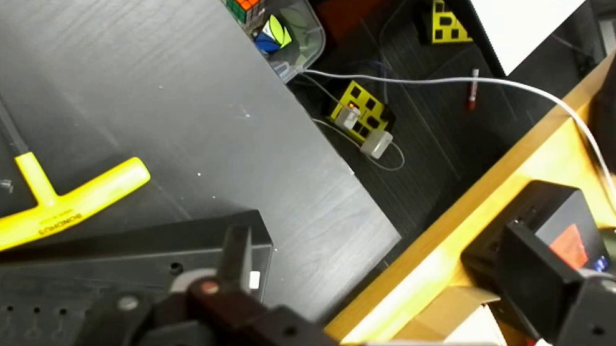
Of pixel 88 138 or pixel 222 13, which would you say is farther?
pixel 222 13

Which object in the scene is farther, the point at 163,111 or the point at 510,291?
the point at 163,111

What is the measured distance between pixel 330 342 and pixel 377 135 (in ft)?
3.832

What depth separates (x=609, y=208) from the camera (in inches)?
20.02

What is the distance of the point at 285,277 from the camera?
39.6 cm

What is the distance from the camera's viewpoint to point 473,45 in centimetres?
143.3

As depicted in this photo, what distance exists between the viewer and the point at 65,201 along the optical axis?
0.291 meters

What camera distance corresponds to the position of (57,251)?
0.301 m

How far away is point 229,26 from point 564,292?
11.32 inches

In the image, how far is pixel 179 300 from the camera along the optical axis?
114mm

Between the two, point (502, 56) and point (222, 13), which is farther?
point (502, 56)

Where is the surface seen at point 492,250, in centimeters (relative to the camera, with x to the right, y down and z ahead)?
(16.2, 6.9, 41.1)

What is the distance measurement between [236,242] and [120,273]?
0.655 ft

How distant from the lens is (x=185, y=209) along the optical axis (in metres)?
0.348

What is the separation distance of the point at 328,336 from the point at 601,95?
478 mm

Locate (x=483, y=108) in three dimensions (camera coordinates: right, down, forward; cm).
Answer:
(55.7, -20.6, 149.6)

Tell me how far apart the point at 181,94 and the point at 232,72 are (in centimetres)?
4.3

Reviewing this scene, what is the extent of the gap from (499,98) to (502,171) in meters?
1.177

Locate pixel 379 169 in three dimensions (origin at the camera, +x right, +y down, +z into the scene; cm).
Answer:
(21.1, -0.9, 137.4)

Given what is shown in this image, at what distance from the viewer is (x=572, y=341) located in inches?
3.54

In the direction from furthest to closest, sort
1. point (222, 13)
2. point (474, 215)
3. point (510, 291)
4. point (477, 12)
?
point (477, 12) > point (474, 215) > point (222, 13) > point (510, 291)

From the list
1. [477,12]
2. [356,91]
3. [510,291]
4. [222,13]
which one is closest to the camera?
[510,291]

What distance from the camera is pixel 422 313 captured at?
0.421 meters
